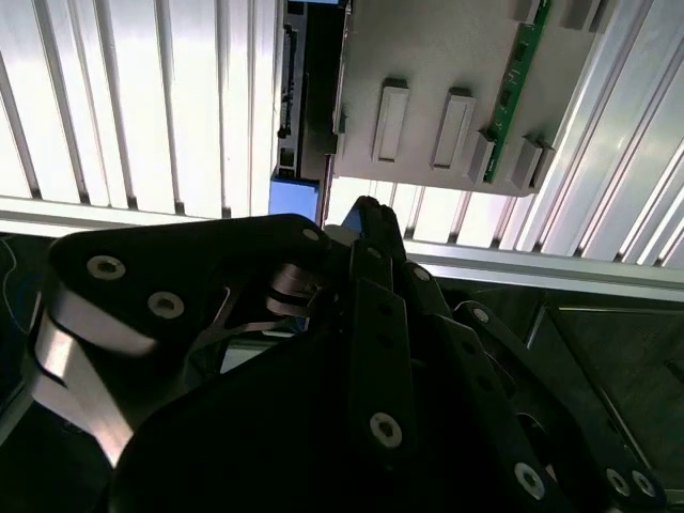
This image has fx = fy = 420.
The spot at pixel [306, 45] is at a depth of 6.0 in.
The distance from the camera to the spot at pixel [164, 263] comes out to 3.2 in.
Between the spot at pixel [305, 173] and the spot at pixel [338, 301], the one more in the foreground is the spot at pixel [338, 301].
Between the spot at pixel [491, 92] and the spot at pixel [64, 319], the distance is 11.9 in.
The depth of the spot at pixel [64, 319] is 2.8 in.
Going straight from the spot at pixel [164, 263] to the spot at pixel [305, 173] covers 4.1 in.
